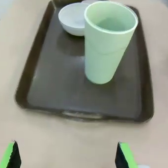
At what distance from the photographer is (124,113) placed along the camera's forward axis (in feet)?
1.188

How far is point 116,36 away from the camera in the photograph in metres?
0.258

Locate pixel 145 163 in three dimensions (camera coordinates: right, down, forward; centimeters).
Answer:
(12.4, 15.3, 31.2)

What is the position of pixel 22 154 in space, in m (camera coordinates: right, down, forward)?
(-0.116, 0.135, 0.308)

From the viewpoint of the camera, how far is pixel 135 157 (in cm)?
31.7

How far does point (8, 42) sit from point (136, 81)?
1.168 feet

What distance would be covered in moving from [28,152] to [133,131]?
21.2 cm

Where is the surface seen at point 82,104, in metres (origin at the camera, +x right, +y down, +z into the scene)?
(-0.002, 0.043, 0.367)

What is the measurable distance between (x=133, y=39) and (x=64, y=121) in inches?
11.77

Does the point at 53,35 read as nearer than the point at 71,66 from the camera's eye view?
No

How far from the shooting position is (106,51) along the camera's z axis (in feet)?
0.956

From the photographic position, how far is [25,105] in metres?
0.354

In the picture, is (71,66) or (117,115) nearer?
(117,115)

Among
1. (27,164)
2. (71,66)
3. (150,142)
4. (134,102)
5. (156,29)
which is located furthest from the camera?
(156,29)

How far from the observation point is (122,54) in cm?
31.4

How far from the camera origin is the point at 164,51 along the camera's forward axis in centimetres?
47.2

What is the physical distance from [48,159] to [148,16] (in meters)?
0.533

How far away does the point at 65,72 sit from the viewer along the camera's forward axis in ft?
1.343

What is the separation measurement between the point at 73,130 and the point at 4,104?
0.533 ft

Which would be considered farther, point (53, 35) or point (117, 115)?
point (53, 35)

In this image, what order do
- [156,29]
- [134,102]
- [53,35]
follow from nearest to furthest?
[134,102]
[53,35]
[156,29]

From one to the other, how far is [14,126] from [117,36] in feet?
0.860

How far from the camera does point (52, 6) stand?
1.752 ft
